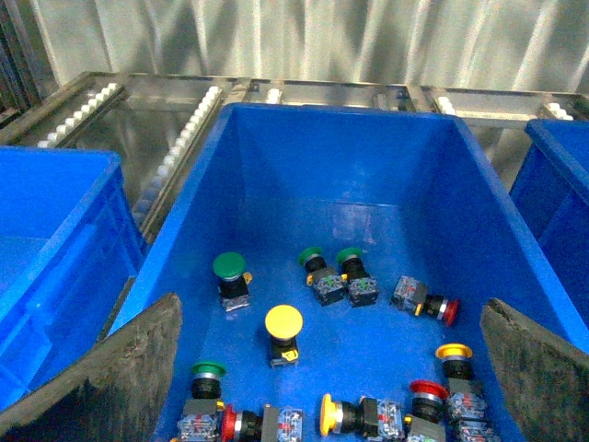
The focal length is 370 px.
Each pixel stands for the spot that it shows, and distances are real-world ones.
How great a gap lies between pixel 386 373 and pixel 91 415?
1.344ft

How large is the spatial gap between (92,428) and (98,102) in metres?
1.02

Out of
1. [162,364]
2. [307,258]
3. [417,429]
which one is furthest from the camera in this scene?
[307,258]

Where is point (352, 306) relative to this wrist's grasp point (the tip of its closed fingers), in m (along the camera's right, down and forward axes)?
(0.070, 0.085, 0.390)

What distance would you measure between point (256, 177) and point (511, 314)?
0.59 metres

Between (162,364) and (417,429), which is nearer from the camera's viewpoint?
(162,364)

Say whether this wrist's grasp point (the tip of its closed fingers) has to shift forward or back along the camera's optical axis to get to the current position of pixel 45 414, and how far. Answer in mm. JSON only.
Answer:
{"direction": "back", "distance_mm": 43}

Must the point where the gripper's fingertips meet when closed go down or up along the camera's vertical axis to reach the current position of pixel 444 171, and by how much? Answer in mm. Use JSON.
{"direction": "up", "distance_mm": 107}

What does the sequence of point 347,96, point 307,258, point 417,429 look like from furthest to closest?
point 347,96, point 307,258, point 417,429

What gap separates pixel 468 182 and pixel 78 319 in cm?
49.3

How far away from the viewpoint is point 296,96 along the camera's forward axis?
0.96 metres

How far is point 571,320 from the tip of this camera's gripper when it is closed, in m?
0.28

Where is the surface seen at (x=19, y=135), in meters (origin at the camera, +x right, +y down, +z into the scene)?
(-0.607, -0.200, 0.805)

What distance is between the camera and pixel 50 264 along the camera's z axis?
0.33m

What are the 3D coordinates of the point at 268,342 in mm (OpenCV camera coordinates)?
(-32, 143, 455)

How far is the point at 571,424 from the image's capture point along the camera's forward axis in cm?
7.2

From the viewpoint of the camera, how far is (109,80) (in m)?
0.98

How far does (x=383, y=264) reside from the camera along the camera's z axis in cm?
55.3

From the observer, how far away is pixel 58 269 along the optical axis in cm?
33.5

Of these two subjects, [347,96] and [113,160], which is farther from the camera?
[347,96]

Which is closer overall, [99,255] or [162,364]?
[162,364]

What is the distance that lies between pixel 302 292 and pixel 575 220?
35.6cm

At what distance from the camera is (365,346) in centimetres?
45.0

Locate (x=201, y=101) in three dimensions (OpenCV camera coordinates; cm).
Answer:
(-24.7, -33.0, 97.1)

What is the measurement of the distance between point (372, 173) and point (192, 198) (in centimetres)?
34.5

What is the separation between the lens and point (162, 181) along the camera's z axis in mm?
638

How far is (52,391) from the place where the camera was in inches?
2.51
